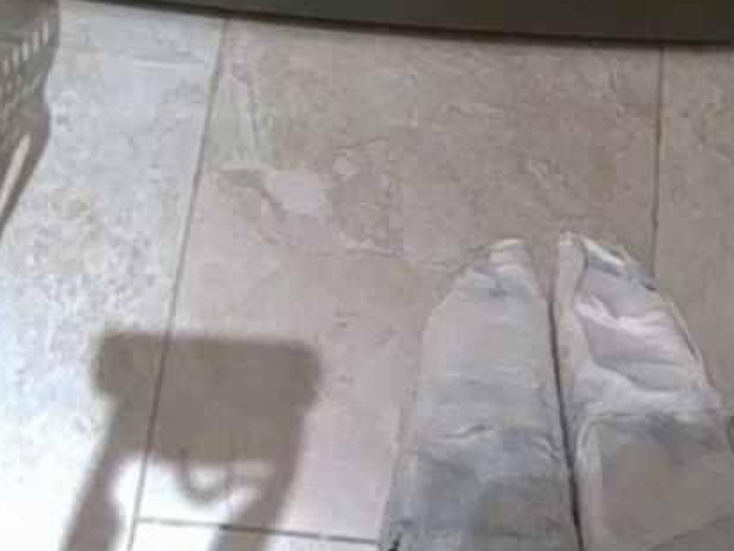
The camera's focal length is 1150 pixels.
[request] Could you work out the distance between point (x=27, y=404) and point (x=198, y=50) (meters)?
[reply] Just about 0.275 meters.
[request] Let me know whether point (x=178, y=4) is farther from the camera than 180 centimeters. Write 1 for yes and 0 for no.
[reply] 0
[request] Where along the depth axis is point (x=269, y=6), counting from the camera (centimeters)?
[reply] Close to 81.2 centimeters.
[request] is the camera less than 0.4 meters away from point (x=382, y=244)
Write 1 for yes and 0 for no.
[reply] 0
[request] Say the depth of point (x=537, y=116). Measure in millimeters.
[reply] 805 millimeters.
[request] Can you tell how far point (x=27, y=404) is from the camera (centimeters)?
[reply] 74.7 centimeters.
